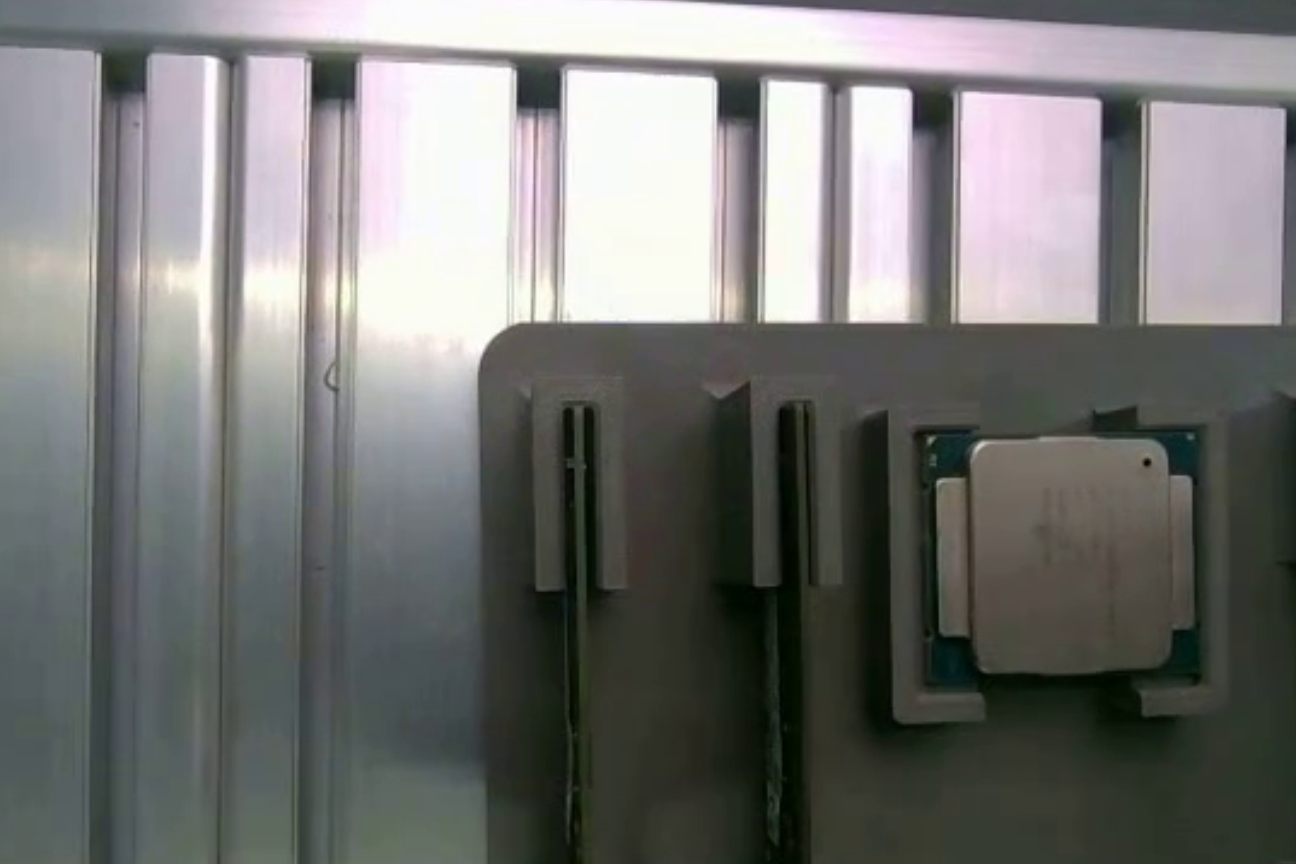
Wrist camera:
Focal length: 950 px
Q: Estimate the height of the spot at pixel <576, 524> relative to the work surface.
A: About 31 millimeters
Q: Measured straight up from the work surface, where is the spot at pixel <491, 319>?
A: About 0 millimeters
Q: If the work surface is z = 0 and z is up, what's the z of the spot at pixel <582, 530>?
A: About 31 millimeters
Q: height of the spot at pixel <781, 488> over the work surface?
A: About 27 millimeters
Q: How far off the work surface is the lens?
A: About 186 millimeters
